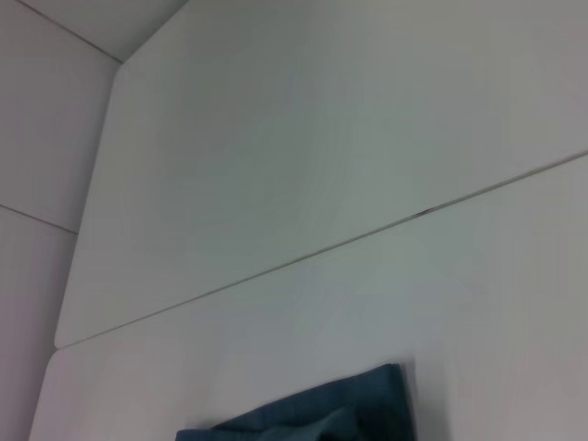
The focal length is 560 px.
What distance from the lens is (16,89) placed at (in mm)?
1025

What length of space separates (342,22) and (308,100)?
96 mm

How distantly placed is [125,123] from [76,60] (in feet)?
0.69

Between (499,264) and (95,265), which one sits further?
(95,265)

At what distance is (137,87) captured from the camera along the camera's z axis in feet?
3.45

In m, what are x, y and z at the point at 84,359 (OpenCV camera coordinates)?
(-0.293, 0.194, 0.795)

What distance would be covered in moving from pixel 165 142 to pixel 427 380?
60.5cm

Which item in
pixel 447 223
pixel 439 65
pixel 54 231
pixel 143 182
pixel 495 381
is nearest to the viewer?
pixel 495 381

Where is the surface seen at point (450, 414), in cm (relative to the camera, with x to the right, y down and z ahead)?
(10.2, 12.7, 36.9)

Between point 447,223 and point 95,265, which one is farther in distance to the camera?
point 95,265

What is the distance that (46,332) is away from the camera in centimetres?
94.6

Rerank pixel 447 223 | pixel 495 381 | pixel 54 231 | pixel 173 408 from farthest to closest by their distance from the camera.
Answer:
1. pixel 54 231
2. pixel 173 408
3. pixel 447 223
4. pixel 495 381

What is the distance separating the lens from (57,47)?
43.49 inches

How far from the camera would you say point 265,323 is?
53.7 centimetres

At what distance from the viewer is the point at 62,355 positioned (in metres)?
0.86

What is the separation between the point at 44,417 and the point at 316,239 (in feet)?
1.82

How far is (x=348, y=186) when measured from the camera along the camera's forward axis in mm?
524

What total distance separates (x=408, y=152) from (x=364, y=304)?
0.14 metres

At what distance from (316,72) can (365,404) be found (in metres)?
0.37

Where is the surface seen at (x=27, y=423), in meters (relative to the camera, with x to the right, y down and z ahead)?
(-0.419, 0.320, 0.892)

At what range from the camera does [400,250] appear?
1.474 feet

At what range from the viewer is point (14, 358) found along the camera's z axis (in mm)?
901

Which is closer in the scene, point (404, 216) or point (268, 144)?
point (404, 216)
